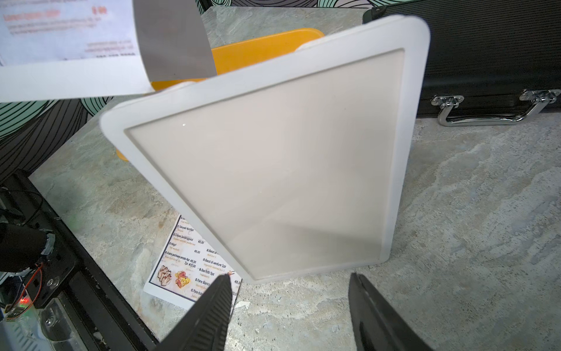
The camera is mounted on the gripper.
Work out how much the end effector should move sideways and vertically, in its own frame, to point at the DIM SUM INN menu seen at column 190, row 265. To center the DIM SUM INN menu seen at column 190, row 265 on the tool axis, the gripper moves 0.132 m left and 0.138 m down.
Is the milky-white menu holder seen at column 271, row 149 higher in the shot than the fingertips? Yes.
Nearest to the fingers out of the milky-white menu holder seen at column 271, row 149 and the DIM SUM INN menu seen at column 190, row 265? Of the milky-white menu holder seen at column 271, row 149 and the DIM SUM INN menu seen at column 190, row 265, the fingers are closer to the milky-white menu holder.
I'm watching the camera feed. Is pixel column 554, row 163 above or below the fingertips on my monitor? In the camera image, pixel column 554, row 163 is above the fingertips.
